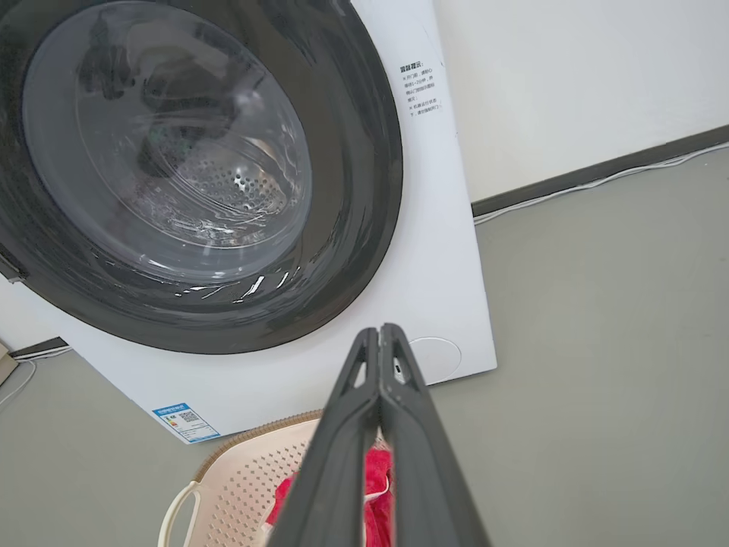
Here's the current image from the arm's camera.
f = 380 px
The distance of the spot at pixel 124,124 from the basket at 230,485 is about 48 cm.
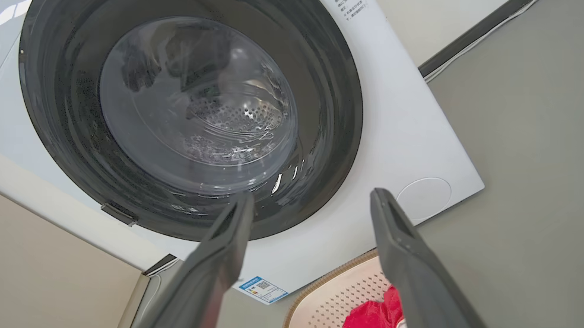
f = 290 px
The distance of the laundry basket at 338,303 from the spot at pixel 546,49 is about 74 cm.
